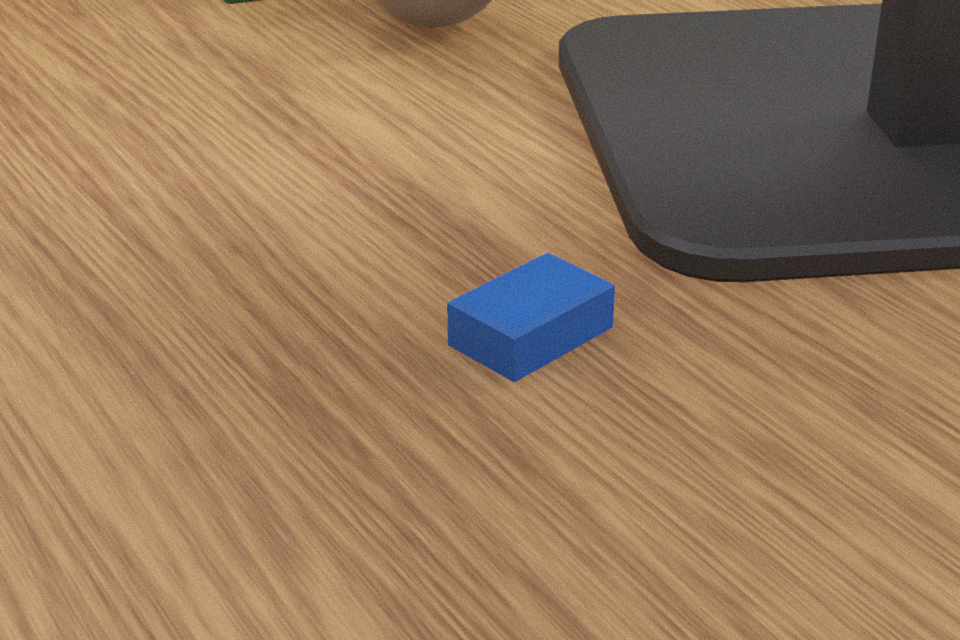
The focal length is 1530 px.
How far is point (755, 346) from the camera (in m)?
0.367
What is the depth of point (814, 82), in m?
0.477
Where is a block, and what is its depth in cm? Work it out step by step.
Pixel: (530, 316)
Edges: (461, 352), (605, 280)
Span in the image = √((605 − 461)² + (352 − 280)²) = 161 px
Physical span ≈ 3.8 cm
Distance from the camera = focal length × physical span ÷ span in the image = 1530 × 3.8 ÷ 161 = 36.1 cm
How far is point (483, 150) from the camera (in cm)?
45.9
